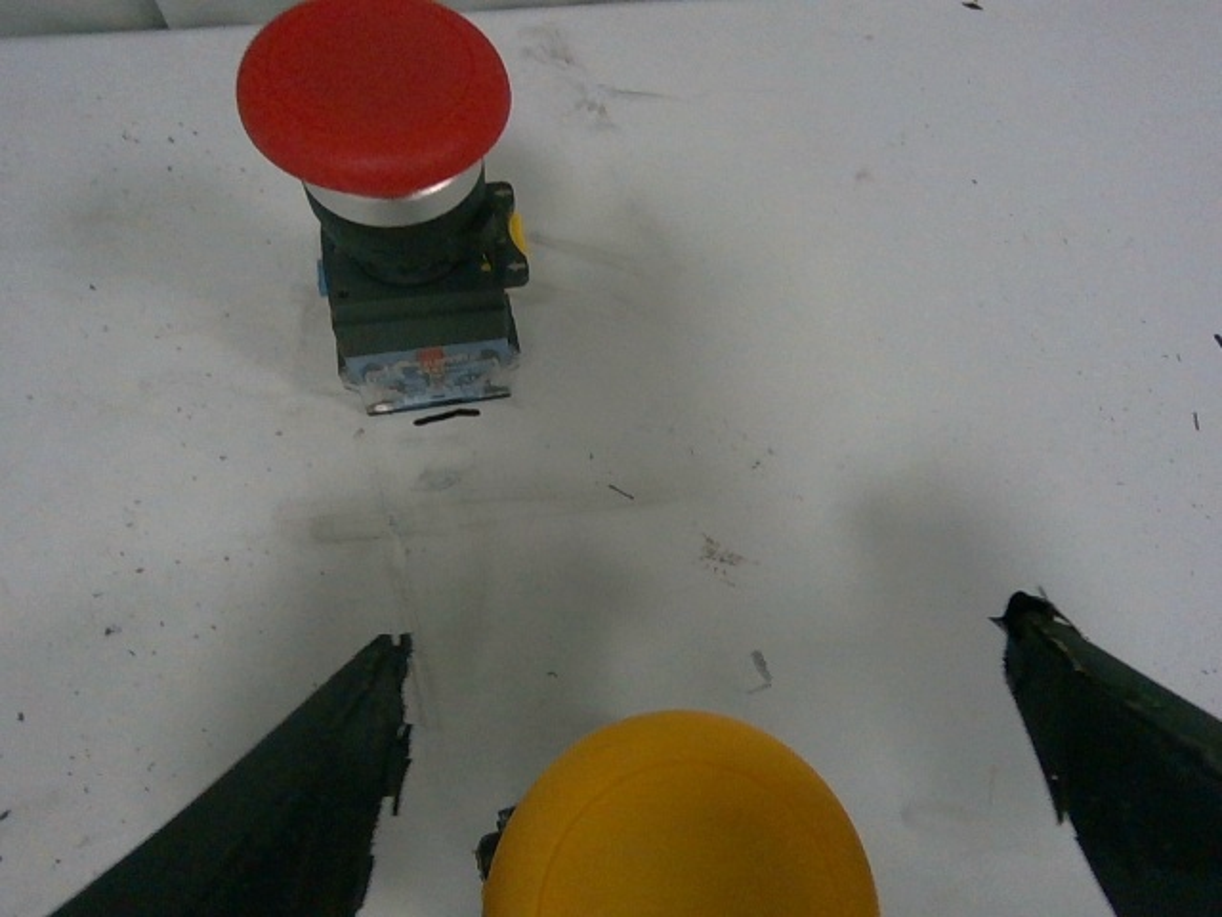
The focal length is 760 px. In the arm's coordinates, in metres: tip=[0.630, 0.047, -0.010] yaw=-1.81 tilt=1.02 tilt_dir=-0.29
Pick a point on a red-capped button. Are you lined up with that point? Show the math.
Red-capped button: pixel (377, 98)
Where the gripper would land if lowered vertically: (629, 714)
Error right in the picture: about -0.044 m
Error up in the picture: about 0.072 m
Picture right, in the arm's axes = (cos(yaw), sin(yaw)) = (cos(-1.81), sin(-1.81)) = (-0.237, -0.972)
Picture up, in the arm's axes = (-sin(yaw), cos(yaw)) = (0.972, -0.237)
Move = error right * picture right + error up * picture up = -0.044 * (-0.237, -0.972) + 0.072 * (0.972, -0.237) = (0.080, 0.026) m
New position = tip + move = (0.630, 0.047) + (0.080, 0.026) = (0.710, 0.073) m
Distance to move = sqrt(0.080^2 + 0.026^2) = 0.084 m
Lined up (within 0.02 m)? 0.084 >= 0.02, so no
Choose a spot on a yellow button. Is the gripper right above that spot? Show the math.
Yellow button: pixel (678, 824)
Where the gripper would land if lowered vertically: (629, 714)
Error right in the picture: about -0.003 m
Error up in the picture: about -0.023 m
Picture right, in the arm's axes = (cos(yaw), sin(yaw)) = (cos(-1.81), sin(-1.81)) = (-0.237, -0.972)
Picture up, in the arm's axes = (-sin(yaw), cos(yaw)) = (0.972, -0.237)
Move = error right * picture right + error up * picture up = -0.003 * (-0.237, -0.972) + (-0.023) * (0.972, -0.237) = (-0.022, 0.008) m
New position = tip + move = (0.630, 0.047) + (-0.022, 0.008) = (0.608, 0.055) m
Distance to move = sqrt((-0.022)^2 + 0.008^2) = 0.023 m
Lined up (within 0.02 m)? 0.023 >= 0.02, so no
